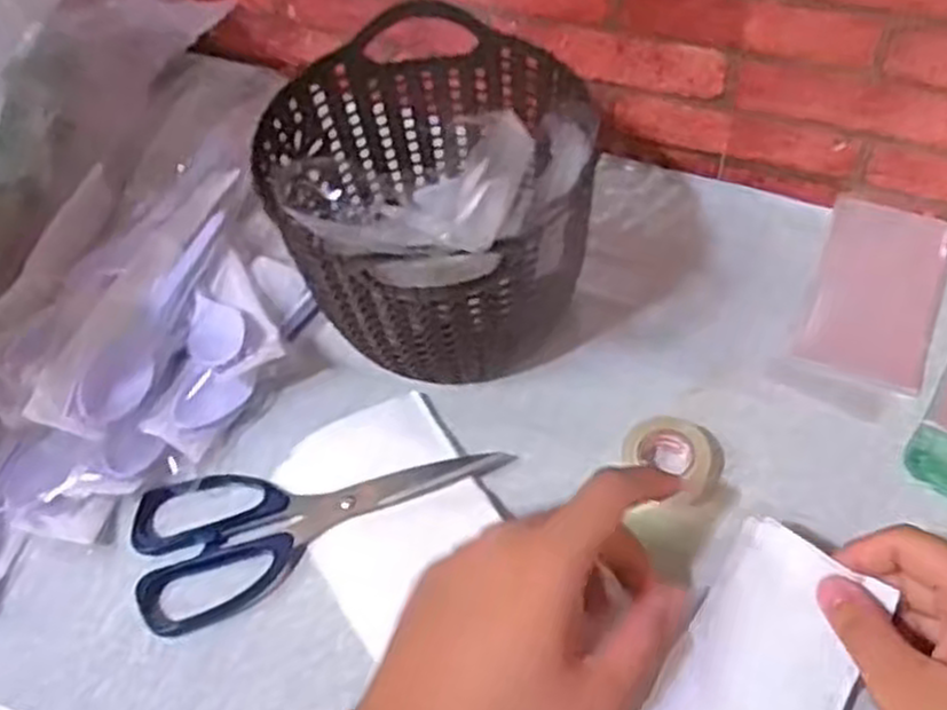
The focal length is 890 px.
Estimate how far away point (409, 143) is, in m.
0.395
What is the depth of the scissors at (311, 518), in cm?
43.8
